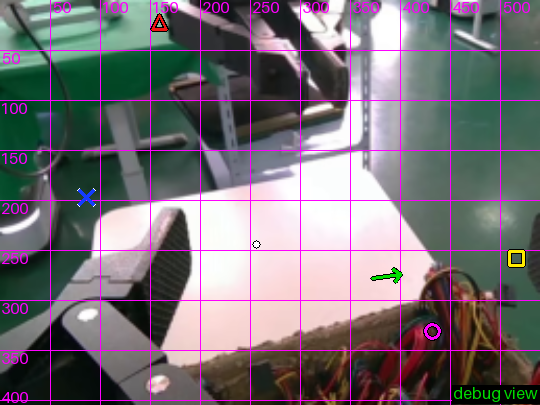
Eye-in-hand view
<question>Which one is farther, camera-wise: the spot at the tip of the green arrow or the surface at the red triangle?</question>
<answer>the surface at the red triangle</answer>
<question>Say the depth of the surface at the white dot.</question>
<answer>approximately 941 millimeters</answer>
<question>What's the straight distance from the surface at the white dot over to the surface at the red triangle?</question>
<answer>approximately 699 millimeters</answer>
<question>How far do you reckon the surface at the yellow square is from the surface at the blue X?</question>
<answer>approximately 1852 millimeters</answer>
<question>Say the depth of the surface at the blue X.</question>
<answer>approximately 2476 millimeters</answer>
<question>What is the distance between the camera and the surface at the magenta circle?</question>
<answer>approximately 406 millimeters</answer>
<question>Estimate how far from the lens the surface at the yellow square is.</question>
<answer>approximately 1601 millimeters</answer>
